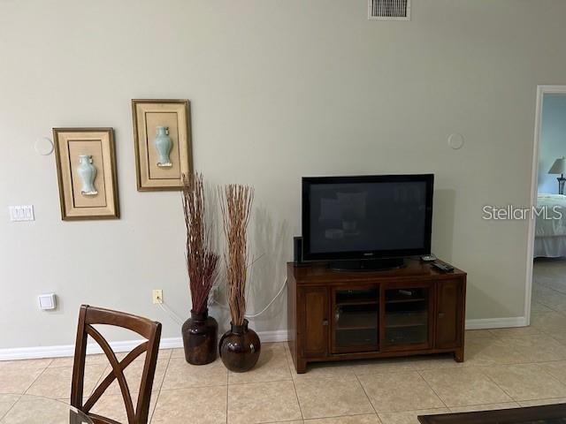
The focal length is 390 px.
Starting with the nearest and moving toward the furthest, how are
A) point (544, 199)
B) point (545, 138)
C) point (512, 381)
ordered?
point (512, 381), point (544, 199), point (545, 138)

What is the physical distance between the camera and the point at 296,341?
266cm

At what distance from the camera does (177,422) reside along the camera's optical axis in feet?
7.13

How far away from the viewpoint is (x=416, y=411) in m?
2.25

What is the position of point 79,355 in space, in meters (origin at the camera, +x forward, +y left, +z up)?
(1.56, 0.81, -0.57)

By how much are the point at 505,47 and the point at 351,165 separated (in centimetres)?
153

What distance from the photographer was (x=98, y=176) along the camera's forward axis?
9.32 ft

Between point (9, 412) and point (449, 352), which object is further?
point (449, 352)

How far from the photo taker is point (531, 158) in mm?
3219

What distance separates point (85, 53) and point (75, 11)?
284 mm

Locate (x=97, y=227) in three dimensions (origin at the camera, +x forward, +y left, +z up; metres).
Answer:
(2.92, 1.37, -0.11)

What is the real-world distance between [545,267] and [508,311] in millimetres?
2118

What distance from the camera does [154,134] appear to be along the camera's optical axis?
285 cm

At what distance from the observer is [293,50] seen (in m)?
2.90

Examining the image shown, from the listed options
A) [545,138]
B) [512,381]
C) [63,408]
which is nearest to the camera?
[63,408]

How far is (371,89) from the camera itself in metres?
3.00

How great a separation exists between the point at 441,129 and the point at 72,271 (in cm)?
302

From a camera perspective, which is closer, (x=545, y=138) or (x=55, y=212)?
(x=55, y=212)

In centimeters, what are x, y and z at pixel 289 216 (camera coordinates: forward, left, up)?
(304, -5, -4)

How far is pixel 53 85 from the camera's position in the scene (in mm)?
2756

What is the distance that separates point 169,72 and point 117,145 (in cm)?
64

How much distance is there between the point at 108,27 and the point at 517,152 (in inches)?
129

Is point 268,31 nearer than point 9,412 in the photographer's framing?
No
